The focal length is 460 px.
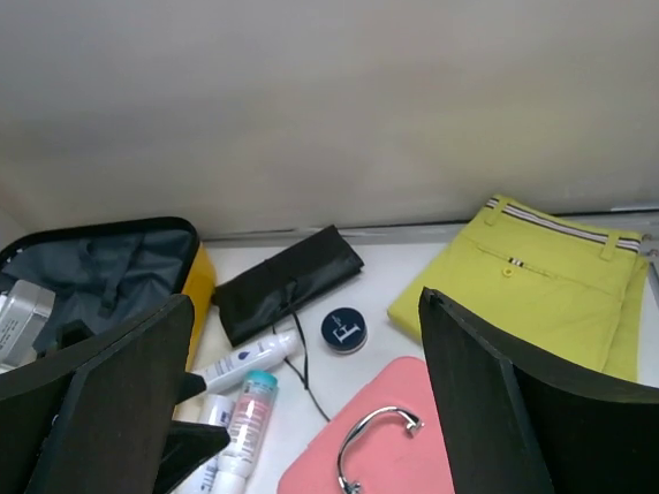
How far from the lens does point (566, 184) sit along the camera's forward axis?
687 millimetres

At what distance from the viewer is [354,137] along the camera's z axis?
2.198ft

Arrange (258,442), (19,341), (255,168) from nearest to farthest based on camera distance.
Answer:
(19,341) < (258,442) < (255,168)

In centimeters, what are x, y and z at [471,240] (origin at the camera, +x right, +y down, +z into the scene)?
(21.2, -1.0, 68.2)

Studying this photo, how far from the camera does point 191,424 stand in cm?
31.9

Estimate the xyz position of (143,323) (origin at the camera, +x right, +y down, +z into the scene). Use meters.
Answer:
(-0.047, 0.019, 0.113)

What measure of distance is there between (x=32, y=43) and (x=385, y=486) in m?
0.703

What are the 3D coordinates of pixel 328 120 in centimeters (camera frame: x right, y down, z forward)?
(-0.1, -18.2, 65.2)

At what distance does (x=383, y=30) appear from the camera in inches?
21.30

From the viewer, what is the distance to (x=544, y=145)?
0.637 m

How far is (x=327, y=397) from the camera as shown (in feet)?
1.987

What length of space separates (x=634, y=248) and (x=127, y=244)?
0.770m

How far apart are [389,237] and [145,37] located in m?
0.467

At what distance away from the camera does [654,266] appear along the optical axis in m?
0.627

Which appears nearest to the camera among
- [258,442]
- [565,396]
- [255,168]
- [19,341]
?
[565,396]

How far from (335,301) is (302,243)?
0.116 metres

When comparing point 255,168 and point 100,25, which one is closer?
point 100,25

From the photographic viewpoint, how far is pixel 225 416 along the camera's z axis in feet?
1.928

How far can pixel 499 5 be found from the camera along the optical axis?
1.648 feet

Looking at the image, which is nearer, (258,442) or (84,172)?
(258,442)

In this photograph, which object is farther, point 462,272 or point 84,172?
point 84,172

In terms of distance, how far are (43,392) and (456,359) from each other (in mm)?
87

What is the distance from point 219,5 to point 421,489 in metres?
0.562
